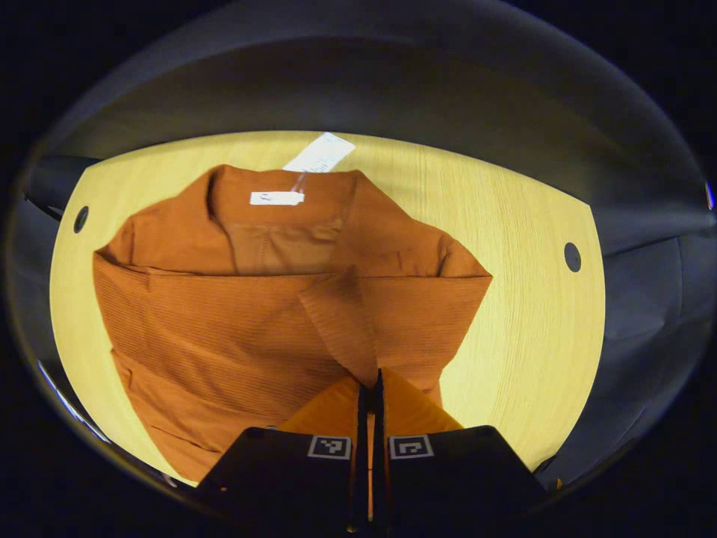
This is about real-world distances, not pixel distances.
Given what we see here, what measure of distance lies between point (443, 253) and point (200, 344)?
220mm

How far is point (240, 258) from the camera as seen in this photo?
18.3 cm

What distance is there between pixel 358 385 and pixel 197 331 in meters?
0.133

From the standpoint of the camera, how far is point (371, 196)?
0.197m

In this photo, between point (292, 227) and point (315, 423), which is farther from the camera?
point (292, 227)

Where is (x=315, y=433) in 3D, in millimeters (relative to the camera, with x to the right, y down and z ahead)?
(-19, 74, 73)

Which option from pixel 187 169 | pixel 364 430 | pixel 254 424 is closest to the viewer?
pixel 364 430

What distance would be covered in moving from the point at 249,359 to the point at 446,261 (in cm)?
18.2

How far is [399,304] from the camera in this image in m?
0.181

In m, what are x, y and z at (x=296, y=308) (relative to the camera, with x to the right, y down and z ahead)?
(-0.045, 0.032, 0.164)

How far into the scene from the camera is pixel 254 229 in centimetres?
18.9

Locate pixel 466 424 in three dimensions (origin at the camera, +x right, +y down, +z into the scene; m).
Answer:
(0.114, 0.192, 0.188)

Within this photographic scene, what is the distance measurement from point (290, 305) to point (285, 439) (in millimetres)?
113

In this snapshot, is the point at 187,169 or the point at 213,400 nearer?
the point at 213,400

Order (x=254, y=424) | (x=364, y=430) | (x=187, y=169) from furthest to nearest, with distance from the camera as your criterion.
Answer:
(x=187, y=169), (x=254, y=424), (x=364, y=430)

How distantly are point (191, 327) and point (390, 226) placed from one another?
7.53 inches

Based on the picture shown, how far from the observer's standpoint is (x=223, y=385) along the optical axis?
145mm

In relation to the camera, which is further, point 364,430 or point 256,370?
point 256,370

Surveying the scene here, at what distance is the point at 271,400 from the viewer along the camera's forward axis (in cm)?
14.6

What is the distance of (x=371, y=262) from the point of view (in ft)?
0.625

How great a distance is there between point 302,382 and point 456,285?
0.152 meters

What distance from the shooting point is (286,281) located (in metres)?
0.170

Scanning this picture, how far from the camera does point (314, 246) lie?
0.192 metres
